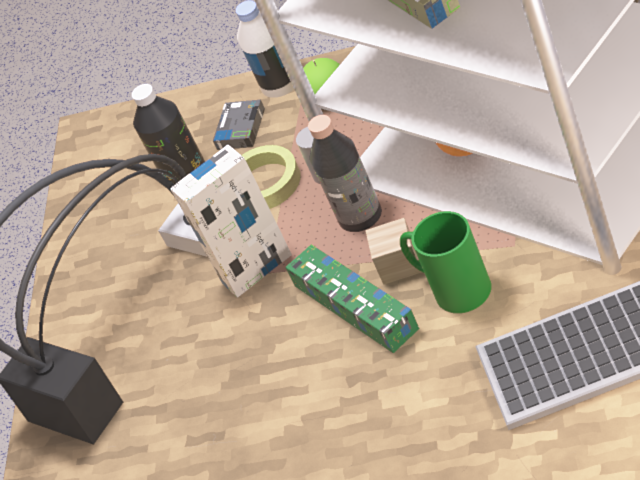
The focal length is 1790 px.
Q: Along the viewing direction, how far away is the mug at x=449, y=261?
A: ~2.15 meters
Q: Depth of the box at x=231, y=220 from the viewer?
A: ~2.28 meters
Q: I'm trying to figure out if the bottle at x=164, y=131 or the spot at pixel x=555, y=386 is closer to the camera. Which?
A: The spot at pixel x=555, y=386
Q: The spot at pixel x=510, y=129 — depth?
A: ~2.18 meters
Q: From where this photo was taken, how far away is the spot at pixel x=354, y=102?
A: ~2.30 meters
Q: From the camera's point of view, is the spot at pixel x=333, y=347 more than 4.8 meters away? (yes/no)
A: No
